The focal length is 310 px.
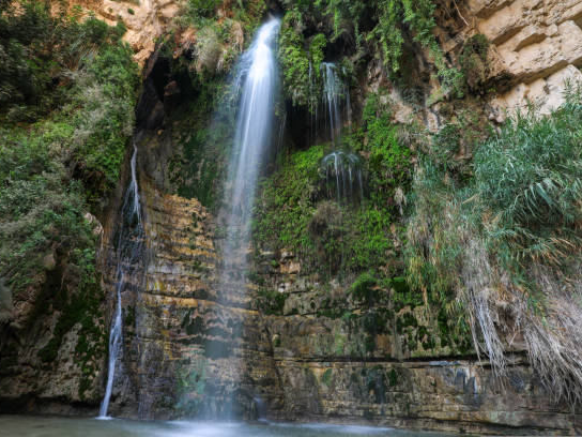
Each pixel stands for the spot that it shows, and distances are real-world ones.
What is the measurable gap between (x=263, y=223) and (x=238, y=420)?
4.64m

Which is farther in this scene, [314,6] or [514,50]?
[314,6]

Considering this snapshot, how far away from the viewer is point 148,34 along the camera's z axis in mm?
8129

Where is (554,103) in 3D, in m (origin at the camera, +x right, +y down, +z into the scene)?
(5.47, -2.39, 6.74)

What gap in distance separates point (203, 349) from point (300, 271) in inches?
111

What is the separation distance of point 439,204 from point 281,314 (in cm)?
419

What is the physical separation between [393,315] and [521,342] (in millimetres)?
2018

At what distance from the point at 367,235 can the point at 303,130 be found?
4069 millimetres

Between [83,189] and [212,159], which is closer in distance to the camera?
[83,189]

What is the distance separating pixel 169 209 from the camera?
315 inches

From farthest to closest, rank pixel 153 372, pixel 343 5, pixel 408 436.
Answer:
pixel 343 5
pixel 153 372
pixel 408 436

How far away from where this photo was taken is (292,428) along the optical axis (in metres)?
5.39

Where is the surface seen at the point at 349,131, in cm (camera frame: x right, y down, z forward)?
(165, -250, 899)

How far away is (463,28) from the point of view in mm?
7969

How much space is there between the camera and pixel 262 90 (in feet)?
30.5

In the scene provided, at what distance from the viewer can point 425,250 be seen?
251 inches

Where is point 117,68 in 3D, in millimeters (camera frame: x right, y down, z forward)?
(-3981, -3436, 6936)

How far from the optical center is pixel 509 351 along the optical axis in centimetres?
508

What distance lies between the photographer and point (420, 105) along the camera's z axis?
814 centimetres

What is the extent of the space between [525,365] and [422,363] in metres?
1.51

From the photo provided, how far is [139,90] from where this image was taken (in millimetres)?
7686

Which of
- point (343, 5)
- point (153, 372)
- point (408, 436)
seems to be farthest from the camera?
point (343, 5)
